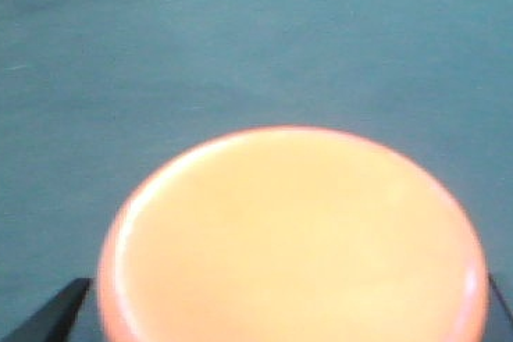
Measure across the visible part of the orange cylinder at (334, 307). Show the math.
Actual size ≈ 4.6 cm
Edge pixels: (100, 307), (485, 307)
Apparent size = 485 - 100 = 385 px
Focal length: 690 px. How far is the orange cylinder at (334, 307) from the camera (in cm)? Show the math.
Depth = focal length · actual size / apparent size = 690 · 4.6 / 385 = 8.2 cm
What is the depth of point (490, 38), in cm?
67.7
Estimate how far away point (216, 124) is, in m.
0.588
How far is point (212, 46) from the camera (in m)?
0.671
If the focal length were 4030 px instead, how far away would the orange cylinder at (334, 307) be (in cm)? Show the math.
Depth = focal length · actual size / apparent size = 4030 · 4.6 / 385 = 48.2 cm
